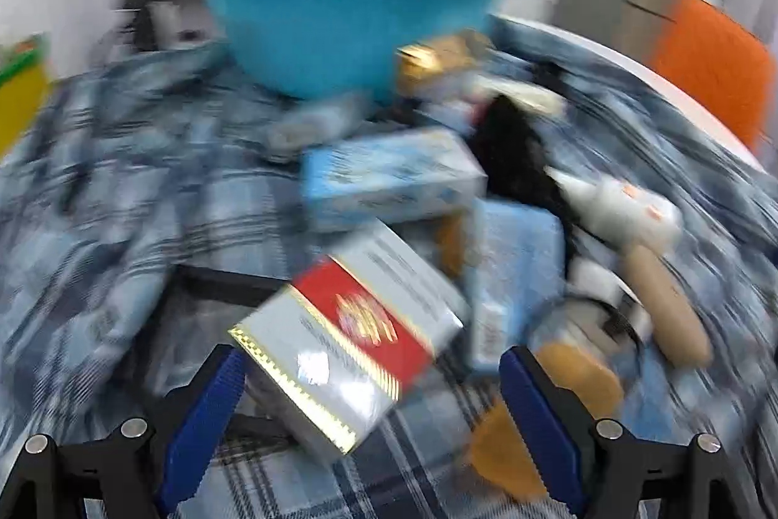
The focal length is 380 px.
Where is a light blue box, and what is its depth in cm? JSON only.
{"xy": [390, 180], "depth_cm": 19.2}
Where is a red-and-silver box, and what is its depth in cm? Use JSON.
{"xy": [353, 330], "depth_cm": 13.6}
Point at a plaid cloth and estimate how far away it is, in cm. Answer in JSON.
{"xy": [80, 212], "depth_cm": 20.8}
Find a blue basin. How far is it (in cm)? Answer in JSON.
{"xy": [346, 11], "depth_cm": 19.8}
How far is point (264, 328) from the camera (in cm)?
12.5
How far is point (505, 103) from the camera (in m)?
0.207
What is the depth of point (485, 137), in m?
0.201
